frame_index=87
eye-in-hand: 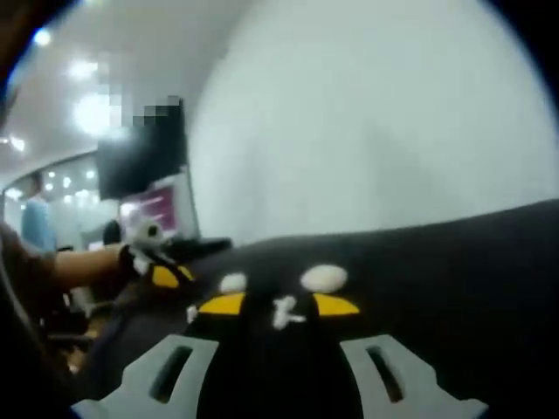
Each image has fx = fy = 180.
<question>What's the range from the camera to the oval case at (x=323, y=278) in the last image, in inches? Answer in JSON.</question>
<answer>{"result_in": 8.5}</answer>
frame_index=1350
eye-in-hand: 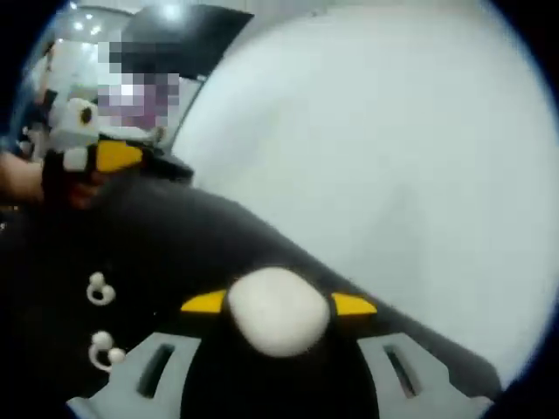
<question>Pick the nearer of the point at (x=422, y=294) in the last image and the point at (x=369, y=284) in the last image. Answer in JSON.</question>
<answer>{"result": "point at (x=422, y=294) in the last image"}</answer>
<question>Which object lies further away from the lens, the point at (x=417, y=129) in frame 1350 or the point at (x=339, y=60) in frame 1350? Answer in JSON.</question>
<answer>{"result": "point at (x=339, y=60) in frame 1350"}</answer>
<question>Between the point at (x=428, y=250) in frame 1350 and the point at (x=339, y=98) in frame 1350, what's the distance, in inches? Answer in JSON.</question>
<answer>{"result_in": 23.0}</answer>
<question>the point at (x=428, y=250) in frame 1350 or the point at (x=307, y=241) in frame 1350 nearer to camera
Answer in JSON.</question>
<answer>{"result": "point at (x=428, y=250) in frame 1350"}</answer>
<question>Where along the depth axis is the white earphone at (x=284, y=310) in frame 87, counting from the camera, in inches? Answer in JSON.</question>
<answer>{"result_in": 7.4}</answer>
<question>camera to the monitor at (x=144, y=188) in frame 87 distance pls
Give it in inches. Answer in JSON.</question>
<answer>{"result_in": 29.4}</answer>
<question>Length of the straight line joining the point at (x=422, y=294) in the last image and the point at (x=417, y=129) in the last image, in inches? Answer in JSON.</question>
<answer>{"result_in": 17.4}</answer>
